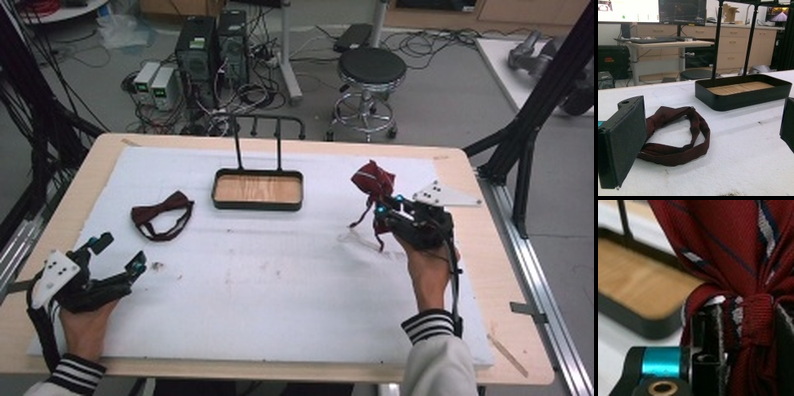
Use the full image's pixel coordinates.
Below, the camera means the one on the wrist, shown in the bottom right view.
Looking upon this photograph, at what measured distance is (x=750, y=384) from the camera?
96 mm

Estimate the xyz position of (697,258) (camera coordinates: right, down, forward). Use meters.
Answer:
(0.001, -0.012, 0.109)

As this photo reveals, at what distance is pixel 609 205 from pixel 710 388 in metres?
0.550

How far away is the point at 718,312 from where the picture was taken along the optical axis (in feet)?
0.330

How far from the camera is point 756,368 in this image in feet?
0.319

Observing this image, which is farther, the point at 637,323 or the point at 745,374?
the point at 637,323

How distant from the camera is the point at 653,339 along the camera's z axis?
31.3 centimetres

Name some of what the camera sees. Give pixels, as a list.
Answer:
- striped red bow tie [774, 232]

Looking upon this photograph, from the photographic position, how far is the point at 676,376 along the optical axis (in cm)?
8.1

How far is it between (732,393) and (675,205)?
2.16 inches

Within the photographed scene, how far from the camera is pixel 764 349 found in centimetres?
9.9

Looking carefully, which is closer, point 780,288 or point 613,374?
point 780,288

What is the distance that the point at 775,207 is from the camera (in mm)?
96

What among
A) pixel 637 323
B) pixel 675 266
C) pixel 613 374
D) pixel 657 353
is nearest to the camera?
pixel 657 353

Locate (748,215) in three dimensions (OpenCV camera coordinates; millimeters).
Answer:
(14, -22, 95)

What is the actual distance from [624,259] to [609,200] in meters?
0.228

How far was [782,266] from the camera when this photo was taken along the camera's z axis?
0.337 feet
